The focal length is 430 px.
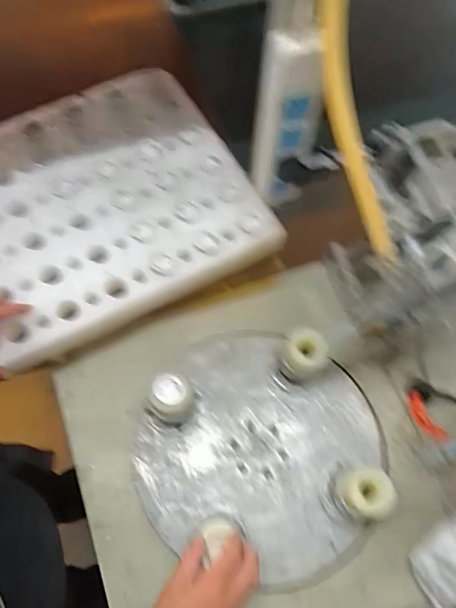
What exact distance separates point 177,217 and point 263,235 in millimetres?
126

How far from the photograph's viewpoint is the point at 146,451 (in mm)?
573

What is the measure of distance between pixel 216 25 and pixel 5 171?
0.534m

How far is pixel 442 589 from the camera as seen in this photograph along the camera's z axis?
48.3 cm

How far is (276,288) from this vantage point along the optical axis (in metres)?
0.696

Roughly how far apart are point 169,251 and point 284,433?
30.5 cm

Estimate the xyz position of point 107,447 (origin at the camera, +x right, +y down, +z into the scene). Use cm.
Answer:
(-16.8, 20.1, 57.0)

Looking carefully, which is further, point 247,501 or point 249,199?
point 249,199

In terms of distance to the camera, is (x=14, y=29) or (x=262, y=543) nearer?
(x=262, y=543)

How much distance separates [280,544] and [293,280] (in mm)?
389

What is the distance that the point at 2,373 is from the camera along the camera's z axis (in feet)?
1.668

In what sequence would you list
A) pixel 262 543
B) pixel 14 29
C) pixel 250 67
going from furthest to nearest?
pixel 14 29 → pixel 250 67 → pixel 262 543

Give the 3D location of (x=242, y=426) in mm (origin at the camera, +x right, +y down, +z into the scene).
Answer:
(19, 176, 595)

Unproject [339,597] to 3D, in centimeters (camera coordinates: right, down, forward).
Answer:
(13.8, 36.5, 49.5)

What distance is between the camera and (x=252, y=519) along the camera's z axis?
541 mm

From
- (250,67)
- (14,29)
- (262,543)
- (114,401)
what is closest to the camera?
(262,543)

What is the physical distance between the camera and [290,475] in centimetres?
56.7

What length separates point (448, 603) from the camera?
0.480 meters

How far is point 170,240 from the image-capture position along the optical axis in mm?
615

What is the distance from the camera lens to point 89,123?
70.2 cm

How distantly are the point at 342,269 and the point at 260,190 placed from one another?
0.571 feet

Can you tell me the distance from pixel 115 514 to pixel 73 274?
0.326m
